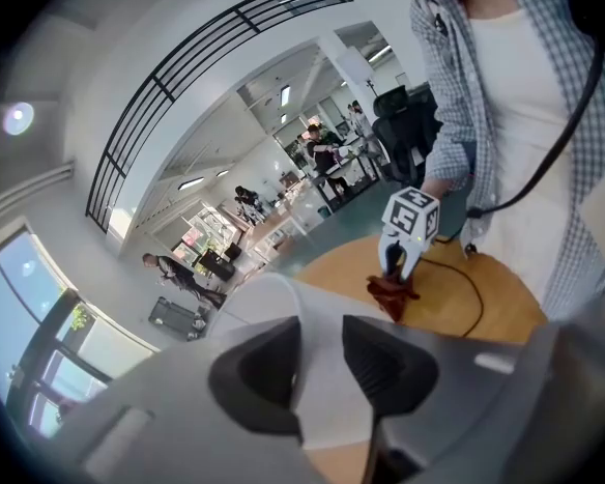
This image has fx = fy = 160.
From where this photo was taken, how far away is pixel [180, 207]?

4.36 m.

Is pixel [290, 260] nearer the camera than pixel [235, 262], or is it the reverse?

Pixel [290, 260].

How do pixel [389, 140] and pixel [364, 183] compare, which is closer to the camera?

Pixel [389, 140].

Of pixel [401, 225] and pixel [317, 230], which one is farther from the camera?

Pixel [317, 230].

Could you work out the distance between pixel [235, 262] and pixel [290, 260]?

3.10 m.

